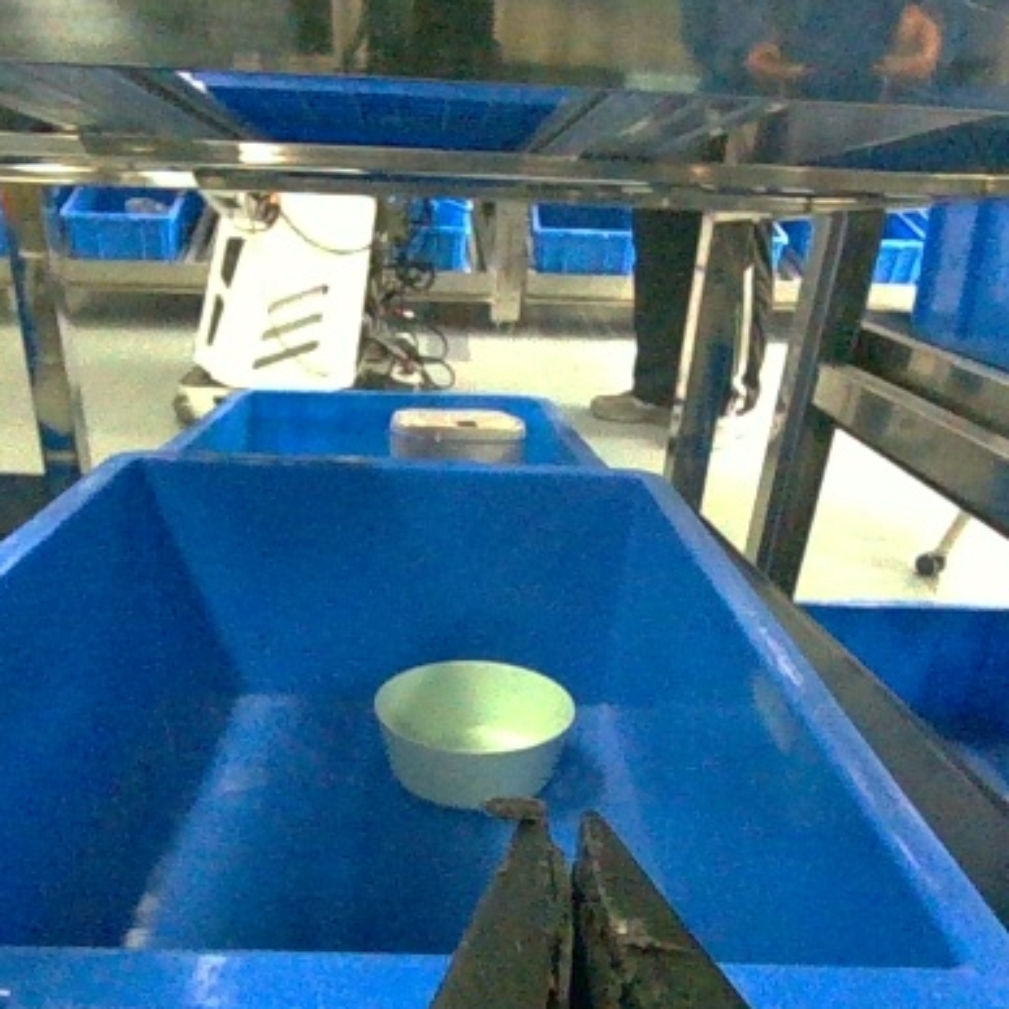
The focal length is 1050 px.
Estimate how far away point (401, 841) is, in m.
0.575
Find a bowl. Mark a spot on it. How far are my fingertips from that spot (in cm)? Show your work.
Where the fingertips would meet: pixel (552, 839), depth ~ 10.1 cm
Bowl: pixel (474, 726), depth ~ 66.7 cm
Forward = object depth - fingertip depth = 66.7 - 10.1 = 56.6 cm
Right of the fingertips ~ 0.0 cm
Down from the fingertips ~ 5.6 cm
Total distance = sqrt(forward**2 + right**2 + down**2) = sqrt(56.6**2 + 0.0**2 + 5.6**2) = 56.9 cm
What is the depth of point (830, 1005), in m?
0.237
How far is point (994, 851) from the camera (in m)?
0.539
